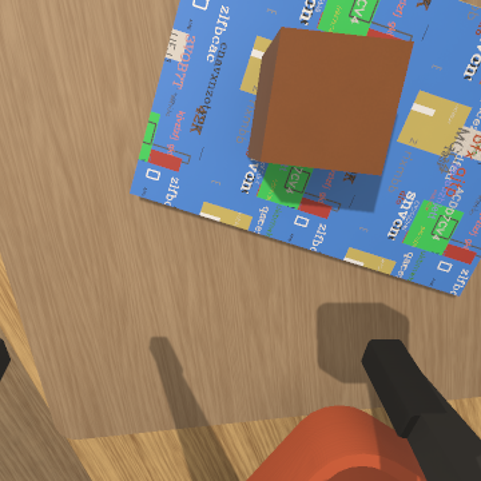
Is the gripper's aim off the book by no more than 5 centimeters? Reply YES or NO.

NO

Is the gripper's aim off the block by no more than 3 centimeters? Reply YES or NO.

NO

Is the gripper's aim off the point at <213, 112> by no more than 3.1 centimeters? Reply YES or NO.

NO

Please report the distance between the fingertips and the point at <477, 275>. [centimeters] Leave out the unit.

18.5

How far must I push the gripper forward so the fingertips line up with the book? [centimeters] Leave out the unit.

9.6

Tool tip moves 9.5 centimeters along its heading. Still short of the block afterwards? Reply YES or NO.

NO

